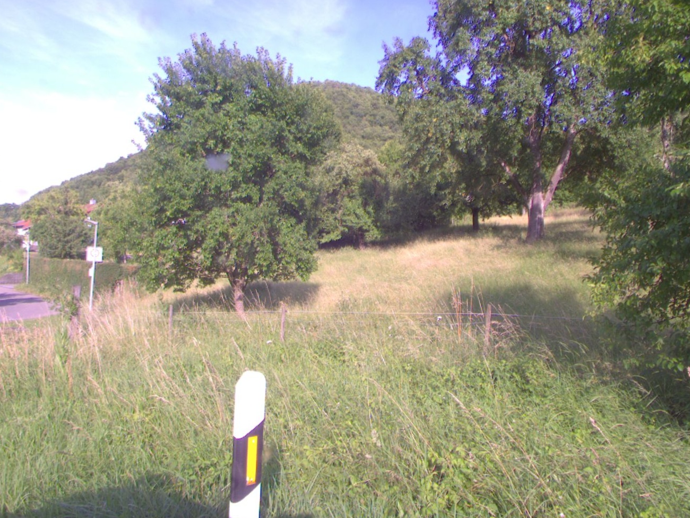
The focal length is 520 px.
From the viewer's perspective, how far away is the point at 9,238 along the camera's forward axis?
63619mm

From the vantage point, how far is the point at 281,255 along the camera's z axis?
13.9 metres

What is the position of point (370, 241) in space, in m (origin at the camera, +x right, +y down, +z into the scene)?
(2.09, -1.36, 43.10)

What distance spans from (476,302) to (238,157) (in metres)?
7.10

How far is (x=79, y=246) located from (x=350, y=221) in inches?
1046

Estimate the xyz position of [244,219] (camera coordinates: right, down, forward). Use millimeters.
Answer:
(-2493, -944, 12987)

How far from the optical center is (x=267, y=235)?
13.5m

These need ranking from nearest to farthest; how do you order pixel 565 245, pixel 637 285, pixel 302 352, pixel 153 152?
pixel 637 285 → pixel 302 352 → pixel 153 152 → pixel 565 245

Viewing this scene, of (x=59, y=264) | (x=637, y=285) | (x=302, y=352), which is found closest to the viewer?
(x=637, y=285)

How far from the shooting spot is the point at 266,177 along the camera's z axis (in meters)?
15.5

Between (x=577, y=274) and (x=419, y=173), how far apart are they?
10.9m

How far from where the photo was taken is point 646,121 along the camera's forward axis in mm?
5423

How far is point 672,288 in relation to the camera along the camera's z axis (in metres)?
5.13

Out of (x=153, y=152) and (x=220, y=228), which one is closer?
(x=153, y=152)

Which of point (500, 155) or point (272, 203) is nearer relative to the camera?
point (272, 203)

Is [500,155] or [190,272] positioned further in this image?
[500,155]

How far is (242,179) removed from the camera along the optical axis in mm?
13539

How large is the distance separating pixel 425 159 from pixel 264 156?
1453cm

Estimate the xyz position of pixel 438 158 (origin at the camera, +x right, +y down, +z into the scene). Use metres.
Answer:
(4.33, -4.47, 24.19)

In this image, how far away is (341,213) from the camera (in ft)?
119

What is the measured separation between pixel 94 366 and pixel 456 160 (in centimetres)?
2492

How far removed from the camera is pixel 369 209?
35.8m

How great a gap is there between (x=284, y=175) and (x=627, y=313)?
10201 mm
